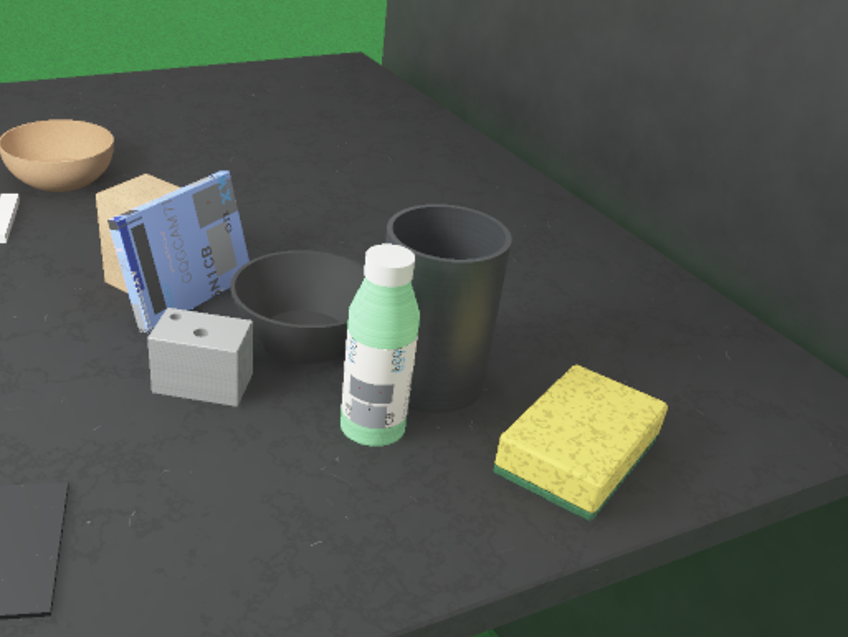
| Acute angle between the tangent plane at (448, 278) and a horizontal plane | 90° |
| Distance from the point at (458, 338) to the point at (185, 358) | 18.6 centimetres |
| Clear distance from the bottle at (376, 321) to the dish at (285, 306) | 3.7 centimetres |
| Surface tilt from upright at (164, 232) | 16° |
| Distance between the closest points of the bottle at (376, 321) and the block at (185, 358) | 7.3 centimetres |
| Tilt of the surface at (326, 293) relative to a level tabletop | 63° |
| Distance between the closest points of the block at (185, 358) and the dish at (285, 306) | 0.6 centimetres |
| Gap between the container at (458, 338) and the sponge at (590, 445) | 4.8 centimetres |
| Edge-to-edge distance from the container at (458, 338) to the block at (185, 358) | 8.9 centimetres |
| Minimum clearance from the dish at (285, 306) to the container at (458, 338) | 0.7 centimetres |
